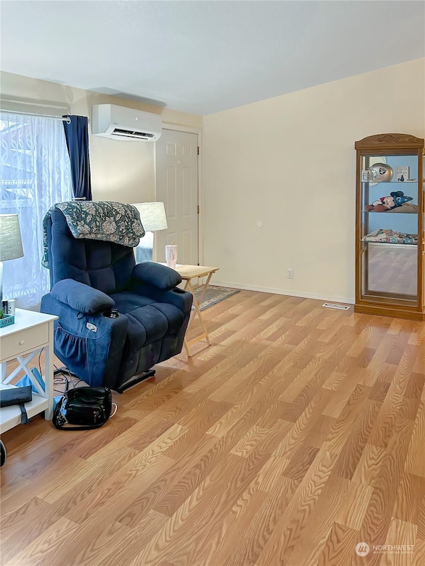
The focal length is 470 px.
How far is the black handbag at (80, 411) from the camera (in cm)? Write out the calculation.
Opposite edges: (53, 409), (117, 409)
Physical size ≈ 35.3 cm
Size in pixels = 117 - 53 = 64 px
Depth = focal length * physical size / size in pixels = 470 * 35.3 / 64 = 259.2 cm
